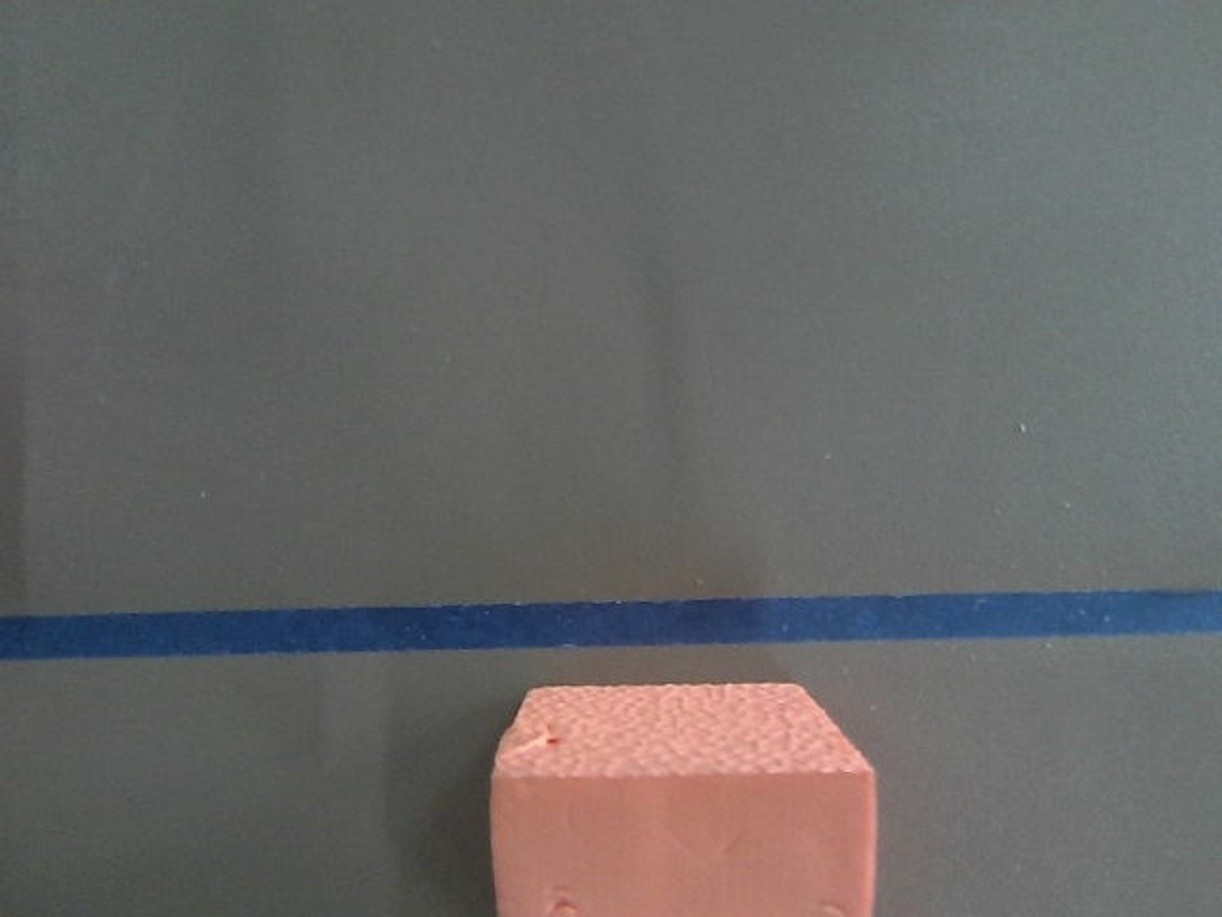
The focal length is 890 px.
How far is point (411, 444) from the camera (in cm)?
19.9
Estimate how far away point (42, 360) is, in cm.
20.2
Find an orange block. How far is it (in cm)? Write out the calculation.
Pixel: (659, 801)
Edges: (491, 800), (875, 800)
Apparent size = 875 − 491 = 384 px
Real size ≈ 5.9 cm
Depth = focal length × real size / apparent size = 890 × 5.9 / 384 = 13.7 cm
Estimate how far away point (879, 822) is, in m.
0.193
